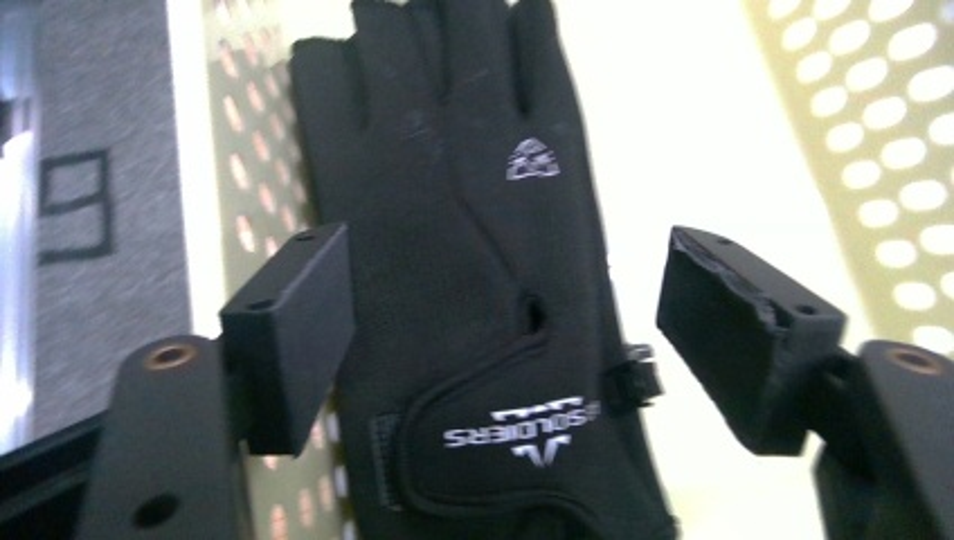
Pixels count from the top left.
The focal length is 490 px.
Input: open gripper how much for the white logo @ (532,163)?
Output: Close to 15 millimeters.
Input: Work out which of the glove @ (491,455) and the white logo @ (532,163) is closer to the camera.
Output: the glove
